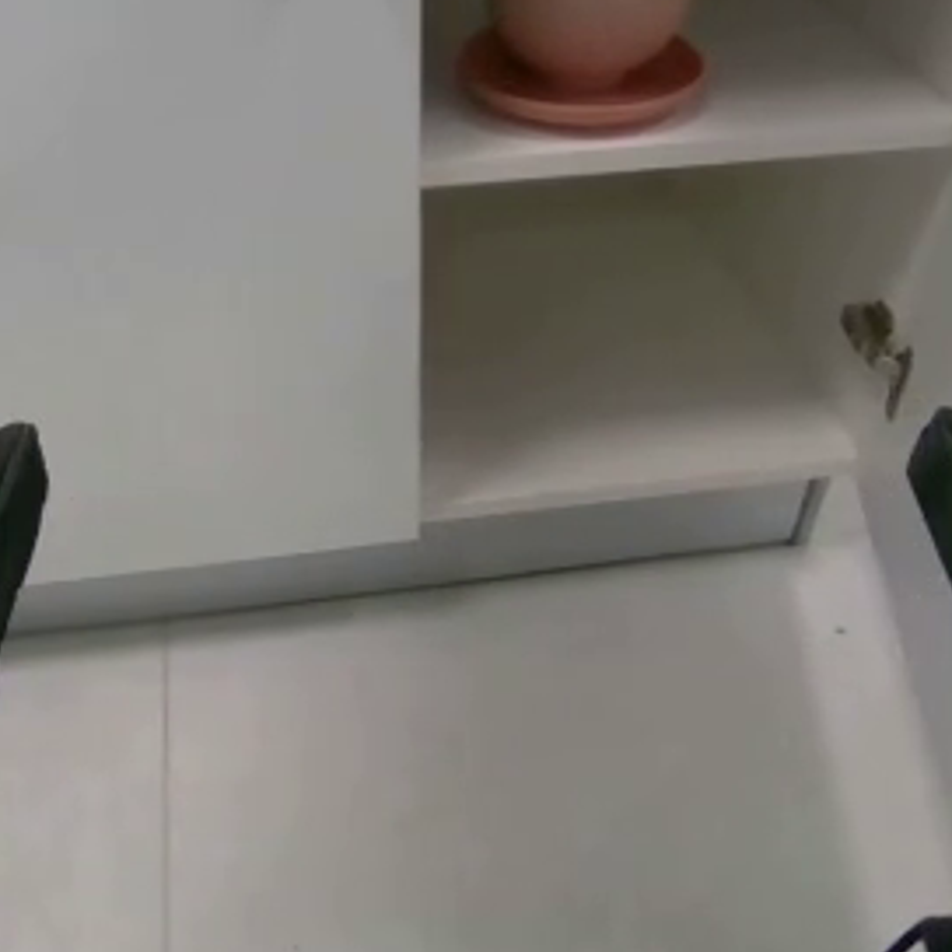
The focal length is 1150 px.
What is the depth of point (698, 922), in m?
0.761
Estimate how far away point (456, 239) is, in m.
1.112
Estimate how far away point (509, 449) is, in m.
0.929
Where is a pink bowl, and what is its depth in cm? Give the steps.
Location: (575, 15)
Endpoints: (495, 12), (687, 12)
Apparent size = 687 − 495 = 192 px
Real size ≈ 12.4 cm
Depth = focal length × real size ÷ apparent size = 1150 × 12.4 ÷ 192 = 74.3 cm
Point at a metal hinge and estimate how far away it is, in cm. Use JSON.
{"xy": [873, 330], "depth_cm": 86.9}
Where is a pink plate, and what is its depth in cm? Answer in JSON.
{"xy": [505, 85], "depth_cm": 74.6}
